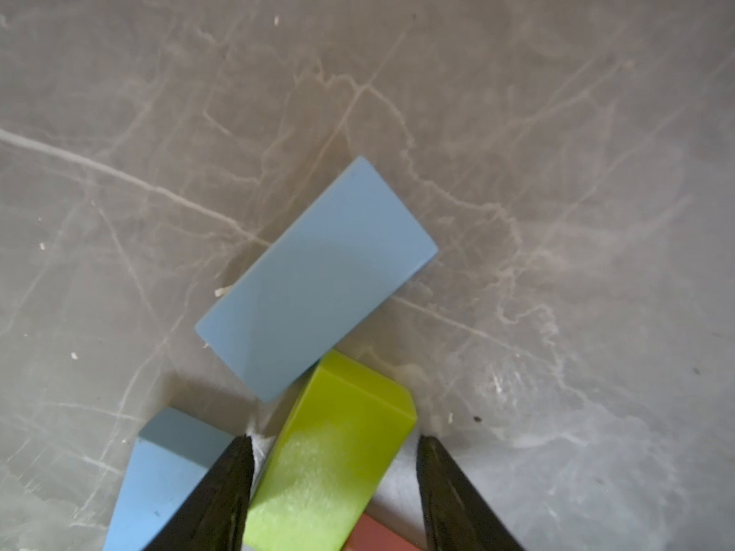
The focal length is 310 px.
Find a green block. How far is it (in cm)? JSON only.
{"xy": [352, 419], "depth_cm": 8.2}
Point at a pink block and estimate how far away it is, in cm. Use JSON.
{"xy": [379, 532], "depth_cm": 10.2}
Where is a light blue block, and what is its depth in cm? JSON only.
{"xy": [354, 247], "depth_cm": 7.7}
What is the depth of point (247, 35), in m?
0.084
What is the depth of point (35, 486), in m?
0.116
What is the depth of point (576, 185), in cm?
8.4
